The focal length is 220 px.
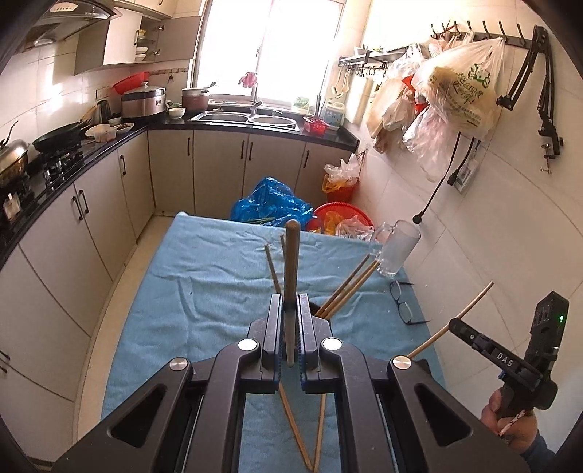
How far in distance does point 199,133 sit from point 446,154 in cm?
134.3

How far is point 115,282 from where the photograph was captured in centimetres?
105.4

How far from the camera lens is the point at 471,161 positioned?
479 mm

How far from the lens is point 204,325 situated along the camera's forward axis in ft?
1.28

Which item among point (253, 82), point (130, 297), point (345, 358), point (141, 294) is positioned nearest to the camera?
point (345, 358)

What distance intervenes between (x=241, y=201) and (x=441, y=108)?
79.5 centimetres

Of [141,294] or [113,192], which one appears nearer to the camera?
[141,294]

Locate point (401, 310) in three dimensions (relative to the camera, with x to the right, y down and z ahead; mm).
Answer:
(287, 176, 508)

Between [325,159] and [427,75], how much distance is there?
1046mm

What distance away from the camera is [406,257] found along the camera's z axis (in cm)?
56.2

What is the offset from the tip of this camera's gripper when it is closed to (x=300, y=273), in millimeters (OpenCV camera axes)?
(25, 40, 413)

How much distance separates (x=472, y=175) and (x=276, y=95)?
1.67 meters

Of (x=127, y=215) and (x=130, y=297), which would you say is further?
(x=127, y=215)

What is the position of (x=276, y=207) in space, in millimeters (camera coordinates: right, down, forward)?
(-59, -147, 937)

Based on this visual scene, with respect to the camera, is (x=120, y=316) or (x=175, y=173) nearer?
(x=120, y=316)

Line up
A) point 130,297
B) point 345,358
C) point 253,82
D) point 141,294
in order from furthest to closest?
point 253,82
point 130,297
point 141,294
point 345,358

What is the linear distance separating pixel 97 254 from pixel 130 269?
367mm

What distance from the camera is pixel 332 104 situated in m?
1.50

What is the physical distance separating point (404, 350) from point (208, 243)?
0.55 metres

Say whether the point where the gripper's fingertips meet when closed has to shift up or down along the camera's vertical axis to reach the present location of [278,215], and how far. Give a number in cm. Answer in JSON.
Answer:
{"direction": "up", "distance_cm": 14.4}

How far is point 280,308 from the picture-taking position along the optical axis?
0.354 feet

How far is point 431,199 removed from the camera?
2.219 ft

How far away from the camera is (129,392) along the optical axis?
0.24m

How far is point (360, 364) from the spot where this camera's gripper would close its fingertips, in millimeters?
68

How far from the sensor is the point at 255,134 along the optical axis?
4.181ft

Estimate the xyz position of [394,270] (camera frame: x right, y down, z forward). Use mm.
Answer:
(300, 80, 594)

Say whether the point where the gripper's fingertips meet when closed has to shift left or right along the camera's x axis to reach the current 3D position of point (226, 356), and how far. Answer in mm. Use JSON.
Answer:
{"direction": "left", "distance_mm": 23}
